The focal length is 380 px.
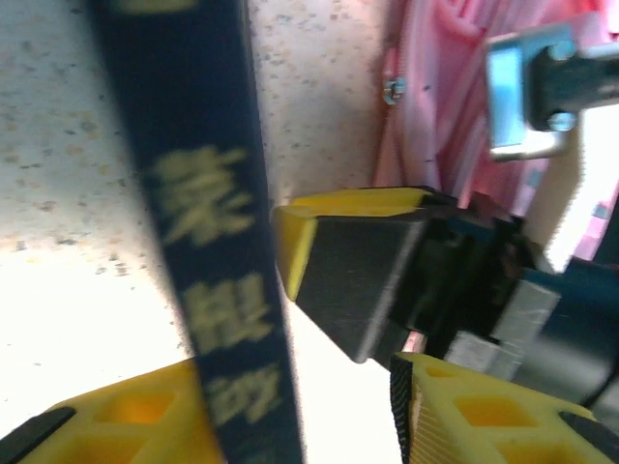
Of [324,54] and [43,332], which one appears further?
[324,54]

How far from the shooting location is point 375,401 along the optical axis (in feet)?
1.076

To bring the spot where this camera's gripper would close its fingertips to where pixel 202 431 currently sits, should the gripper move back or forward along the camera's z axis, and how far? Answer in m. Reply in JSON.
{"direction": "back", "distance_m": 0.030}

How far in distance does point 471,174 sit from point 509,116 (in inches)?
2.77

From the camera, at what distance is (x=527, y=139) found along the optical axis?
0.121 metres

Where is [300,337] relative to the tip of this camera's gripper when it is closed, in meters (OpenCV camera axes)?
(-0.007, 0.029, 0.129)

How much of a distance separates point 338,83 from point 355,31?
24mm

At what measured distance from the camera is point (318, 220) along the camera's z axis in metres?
0.132

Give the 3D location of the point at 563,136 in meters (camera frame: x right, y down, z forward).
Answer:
(0.080, -0.030, 0.117)

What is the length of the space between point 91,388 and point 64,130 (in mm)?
97

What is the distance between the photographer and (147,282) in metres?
0.145

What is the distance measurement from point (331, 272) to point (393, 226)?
0.029 metres

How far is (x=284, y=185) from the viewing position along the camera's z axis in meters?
0.176

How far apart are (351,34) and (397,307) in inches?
4.88

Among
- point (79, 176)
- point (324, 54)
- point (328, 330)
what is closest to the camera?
point (79, 176)

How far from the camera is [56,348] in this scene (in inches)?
5.11

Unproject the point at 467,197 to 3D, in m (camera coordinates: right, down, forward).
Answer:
(0.081, -0.017, 0.193)

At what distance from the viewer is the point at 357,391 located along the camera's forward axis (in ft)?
0.977

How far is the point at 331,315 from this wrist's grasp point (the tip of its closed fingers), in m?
0.046

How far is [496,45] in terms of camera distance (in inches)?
4.50

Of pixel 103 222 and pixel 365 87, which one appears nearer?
pixel 103 222

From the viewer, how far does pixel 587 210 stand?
113 millimetres

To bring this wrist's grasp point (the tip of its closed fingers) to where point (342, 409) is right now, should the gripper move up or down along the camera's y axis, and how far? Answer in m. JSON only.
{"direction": "down", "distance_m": 0.104}

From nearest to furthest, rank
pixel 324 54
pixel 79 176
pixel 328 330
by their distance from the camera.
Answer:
pixel 79 176 < pixel 328 330 < pixel 324 54

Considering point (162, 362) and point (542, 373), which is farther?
point (162, 362)

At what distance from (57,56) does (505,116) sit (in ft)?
0.443

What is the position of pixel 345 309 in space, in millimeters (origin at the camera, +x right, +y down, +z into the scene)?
(13, 28, 135)
